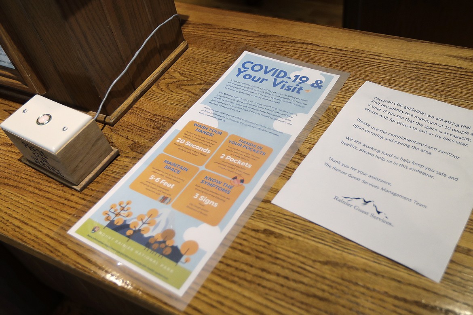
Which one's nearer, the white cable at pixel column 130, row 63 or the rainier guest services logo at pixel column 364, row 208?
(1) the rainier guest services logo (2) the white cable
1
the depth at the wooden base of stand at pixel column 85, row 180?
(1) 60 cm (2) 29 cm
1
The rainier guest services logo at pixel column 364, row 208, length end to end?
(1) 11 cm (2) 5 cm (3) 17 cm (4) 7 cm
4
